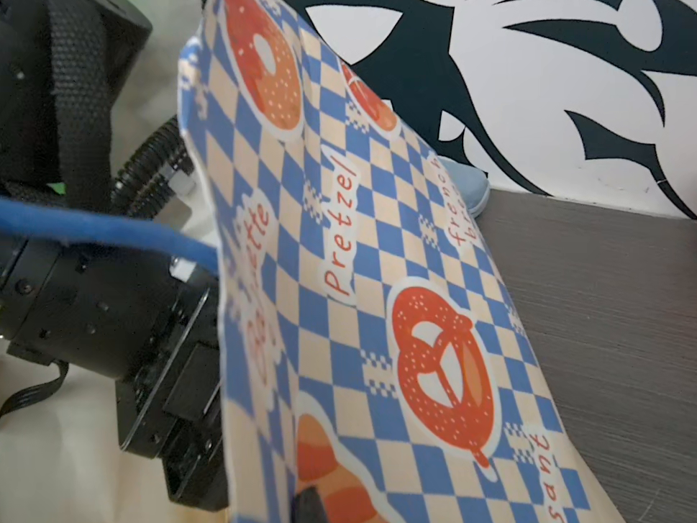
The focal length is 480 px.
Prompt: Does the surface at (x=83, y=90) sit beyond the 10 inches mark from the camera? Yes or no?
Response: No

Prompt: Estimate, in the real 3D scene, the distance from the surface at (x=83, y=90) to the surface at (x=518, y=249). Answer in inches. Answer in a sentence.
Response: From the surface at (x=83, y=90) to the surface at (x=518, y=249) it is 16.8 inches.

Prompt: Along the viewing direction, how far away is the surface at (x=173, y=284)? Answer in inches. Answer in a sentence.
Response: Judging by eye, the surface at (x=173, y=284) is 7.2 inches from the camera.

